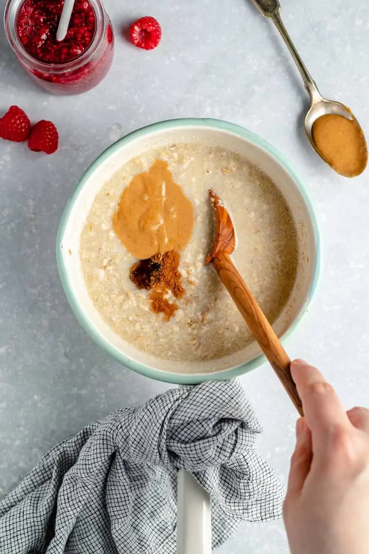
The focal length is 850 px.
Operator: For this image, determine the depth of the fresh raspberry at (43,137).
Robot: Roughly 0.617 metres.
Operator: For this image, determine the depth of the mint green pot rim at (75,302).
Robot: Roughly 0.578 metres.
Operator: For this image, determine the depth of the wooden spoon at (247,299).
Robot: Roughly 0.557 metres.
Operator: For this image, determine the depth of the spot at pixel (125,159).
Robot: Roughly 0.606 metres.
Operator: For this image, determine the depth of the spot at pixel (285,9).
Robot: Roughly 0.643 metres.
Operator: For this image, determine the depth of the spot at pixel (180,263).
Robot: Roughly 0.602 metres.
